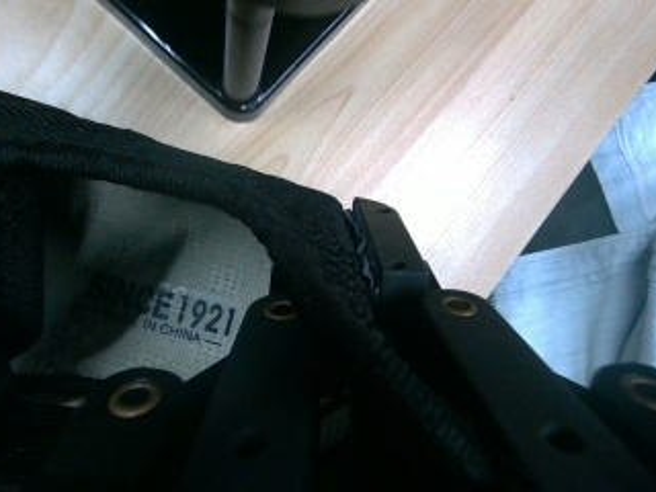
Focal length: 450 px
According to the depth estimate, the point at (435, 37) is 24.0 centimetres from the camera.
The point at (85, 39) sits 19.7 centimetres from the camera.
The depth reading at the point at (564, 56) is 26.0 centimetres.
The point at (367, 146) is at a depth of 22.8 centimetres.
